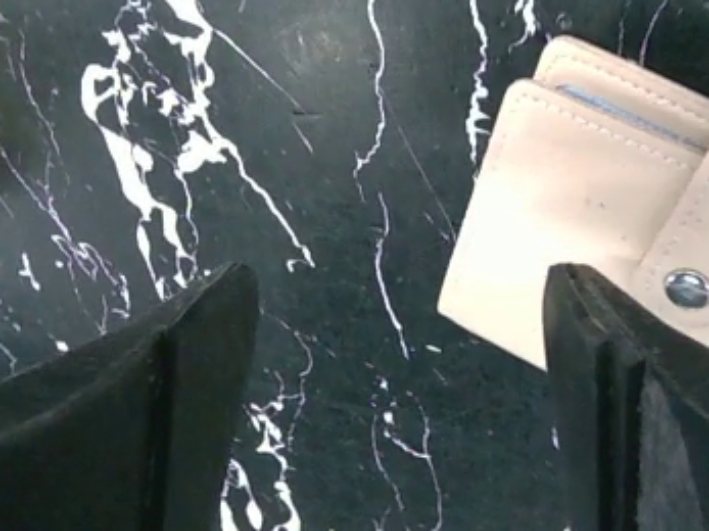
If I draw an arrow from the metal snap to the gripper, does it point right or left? left
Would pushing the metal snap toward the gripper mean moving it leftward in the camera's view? yes
